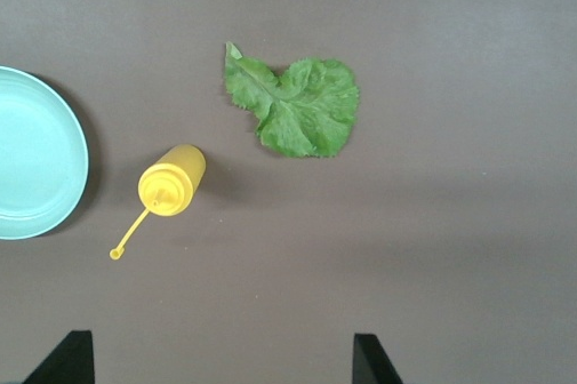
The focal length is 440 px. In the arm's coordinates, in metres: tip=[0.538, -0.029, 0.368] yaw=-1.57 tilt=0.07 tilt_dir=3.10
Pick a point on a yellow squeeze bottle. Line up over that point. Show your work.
Yellow squeeze bottle: pixel (168, 183)
Going straight down, the gripper lands at: (245, 174)
Gap right in the image ≈ -0.062 m
Gap up in the image ≈ 0.019 m, ignoring height (the point only appears below the landing spot because of the viewpoint)
Image right, in the arm's axes = (cos(yaw), sin(yaw)) = (cos(-1.57), sin(-1.57)) = (0.001, -1.000)
Image up, in the arm's axes = (-sin(yaw), cos(yaw)) = (1.000, 0.001)
Move = gap right * image right + gap up * image up = -0.062 * (0.001, -1.000) + 0.019 * (1.000, 0.001) = (0.019, 0.062) m
Goal = tip + move = (0.538, -0.029) + (0.019, 0.062) = (0.557, 0.033) m
Length of the move = sqrt(0.019^2 + 0.062^2) = 0.065 m
Already lined up (within 0.02 m)? 0.065 >= 0.02, so no
